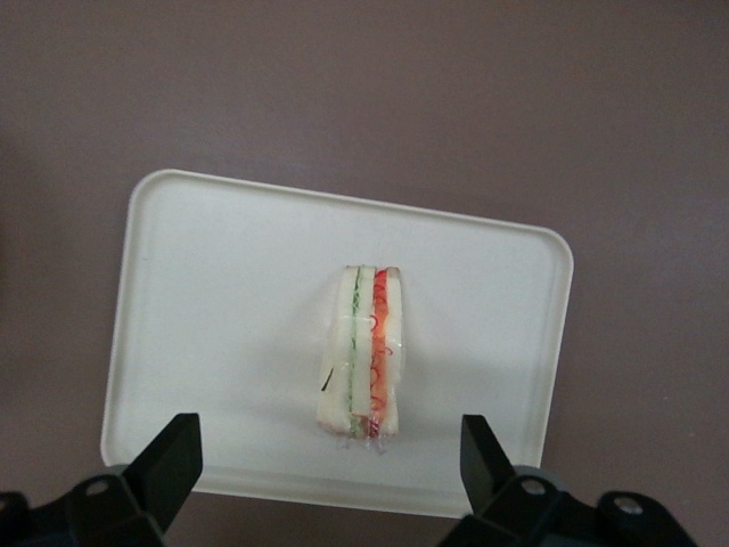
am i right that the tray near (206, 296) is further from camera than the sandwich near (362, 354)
yes
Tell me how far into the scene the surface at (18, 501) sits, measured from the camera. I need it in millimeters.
It's roughly 110 mm from the lens.
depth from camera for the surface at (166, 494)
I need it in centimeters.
Maybe 12.3 cm.
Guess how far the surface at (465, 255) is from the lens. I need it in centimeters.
Depth: 38.3 cm.
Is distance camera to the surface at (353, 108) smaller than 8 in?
no
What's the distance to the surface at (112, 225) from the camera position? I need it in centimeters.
It's about 36.8 cm away.
